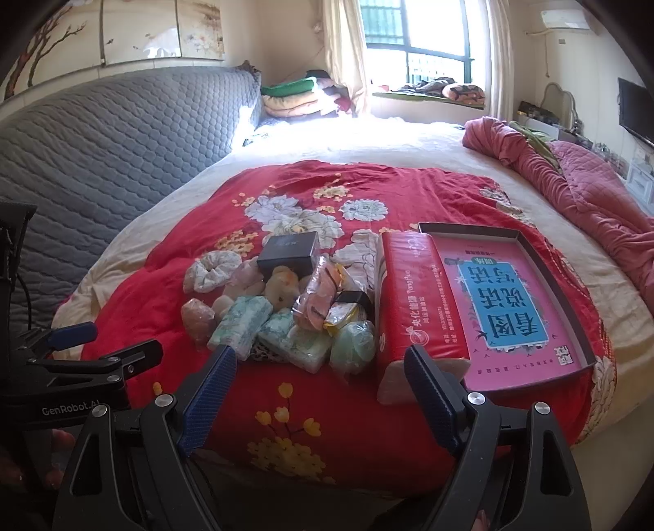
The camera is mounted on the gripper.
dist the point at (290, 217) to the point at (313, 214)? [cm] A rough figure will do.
5 cm
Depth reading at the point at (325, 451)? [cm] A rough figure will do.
21 cm
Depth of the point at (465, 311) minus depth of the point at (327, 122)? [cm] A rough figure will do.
-126 cm
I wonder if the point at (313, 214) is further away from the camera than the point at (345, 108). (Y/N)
N
